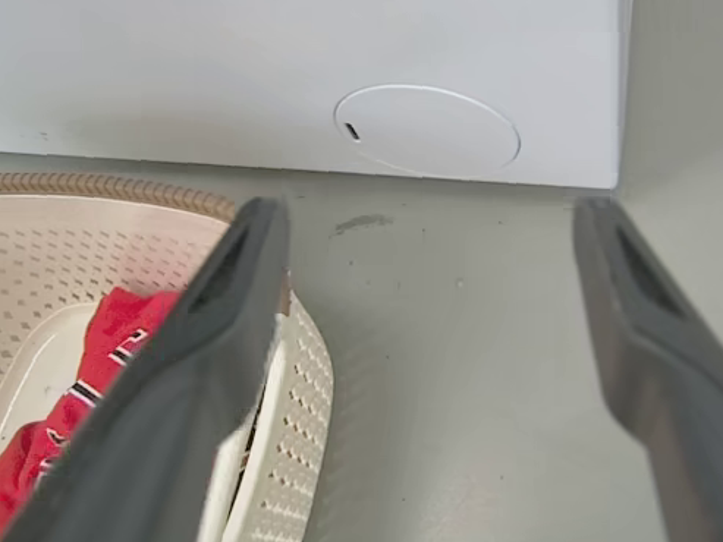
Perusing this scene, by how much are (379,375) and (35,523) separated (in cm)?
42.2

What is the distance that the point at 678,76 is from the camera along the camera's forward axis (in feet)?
1.640

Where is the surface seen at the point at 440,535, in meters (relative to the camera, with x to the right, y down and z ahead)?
(0.046, 0.152, 0.438)

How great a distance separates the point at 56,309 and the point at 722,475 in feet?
1.835

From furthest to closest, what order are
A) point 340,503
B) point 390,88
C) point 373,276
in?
point 373,276, point 340,503, point 390,88

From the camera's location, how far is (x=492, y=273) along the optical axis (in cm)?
48.8

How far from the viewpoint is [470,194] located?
515mm

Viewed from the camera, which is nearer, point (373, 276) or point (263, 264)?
point (263, 264)

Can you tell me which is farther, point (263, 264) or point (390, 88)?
point (390, 88)

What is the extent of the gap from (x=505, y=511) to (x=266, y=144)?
0.916 feet

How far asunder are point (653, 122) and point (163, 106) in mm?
340

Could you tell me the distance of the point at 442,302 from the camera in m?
0.491

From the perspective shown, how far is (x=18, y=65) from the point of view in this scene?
18.51 inches

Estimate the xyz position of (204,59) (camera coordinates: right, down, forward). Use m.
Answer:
(-0.091, -0.123, 0.413)

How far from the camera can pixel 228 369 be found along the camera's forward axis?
8.7cm

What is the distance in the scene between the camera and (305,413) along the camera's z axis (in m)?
0.404

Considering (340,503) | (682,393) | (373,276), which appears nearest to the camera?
(682,393)

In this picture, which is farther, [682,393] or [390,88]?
[390,88]

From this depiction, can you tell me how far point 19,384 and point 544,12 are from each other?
0.460m

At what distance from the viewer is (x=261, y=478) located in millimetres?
352

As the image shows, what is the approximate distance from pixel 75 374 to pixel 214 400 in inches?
19.64

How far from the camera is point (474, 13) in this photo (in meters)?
0.321

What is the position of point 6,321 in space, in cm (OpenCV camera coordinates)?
(-25.7, 3.5, 55.0)
